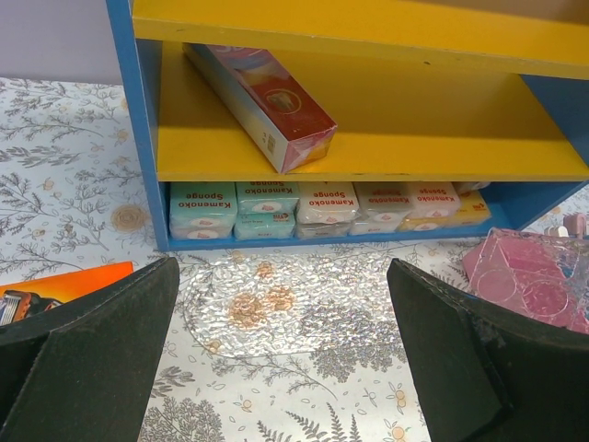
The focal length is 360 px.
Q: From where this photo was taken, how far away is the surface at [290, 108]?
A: 31.6 cm
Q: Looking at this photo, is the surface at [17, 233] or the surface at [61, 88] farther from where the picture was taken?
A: the surface at [61, 88]
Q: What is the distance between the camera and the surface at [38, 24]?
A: 46.5 cm
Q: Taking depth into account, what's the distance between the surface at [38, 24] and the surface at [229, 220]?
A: 37.2 cm
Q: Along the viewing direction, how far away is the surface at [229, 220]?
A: 39.8 cm
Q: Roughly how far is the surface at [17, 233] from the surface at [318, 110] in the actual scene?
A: 35.5 cm
